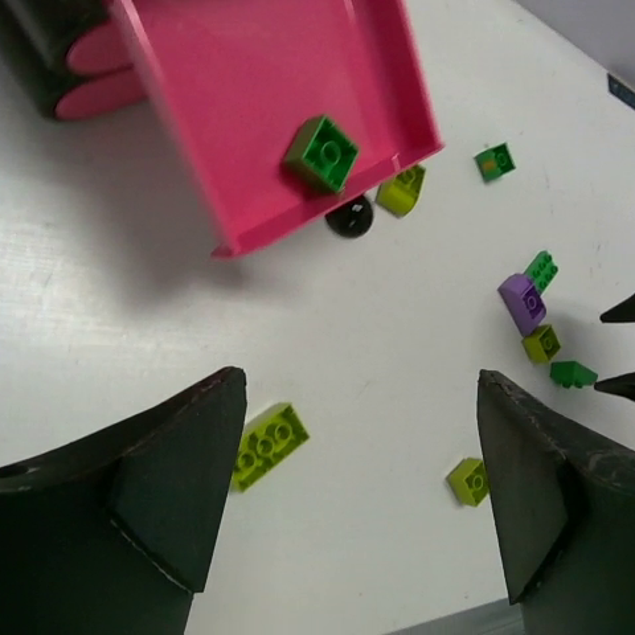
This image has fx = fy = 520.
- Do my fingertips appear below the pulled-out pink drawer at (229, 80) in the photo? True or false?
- True.
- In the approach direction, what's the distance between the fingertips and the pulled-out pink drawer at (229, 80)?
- Approximately 19.0 cm.
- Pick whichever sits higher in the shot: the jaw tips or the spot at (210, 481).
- The jaw tips.
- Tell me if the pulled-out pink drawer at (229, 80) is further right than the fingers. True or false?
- False.
